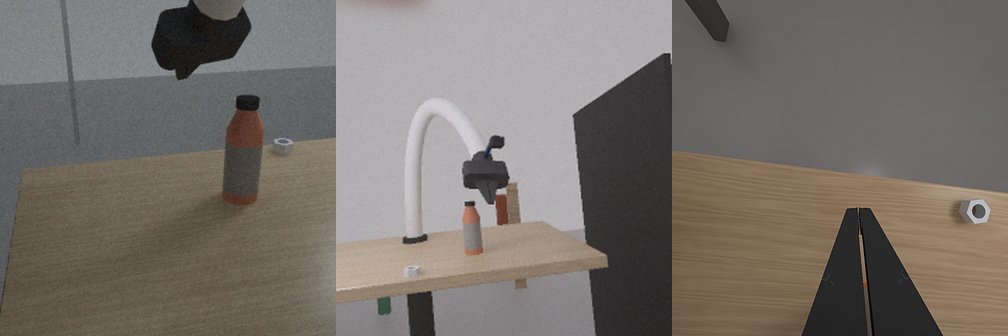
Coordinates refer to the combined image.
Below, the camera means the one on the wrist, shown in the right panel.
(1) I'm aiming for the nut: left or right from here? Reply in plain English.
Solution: Relative to my fingers, the nut is on my right.
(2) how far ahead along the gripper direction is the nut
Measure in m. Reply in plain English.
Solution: The nut lies ahead of the gripper tips, along the gripper axis, by 0.090 m.
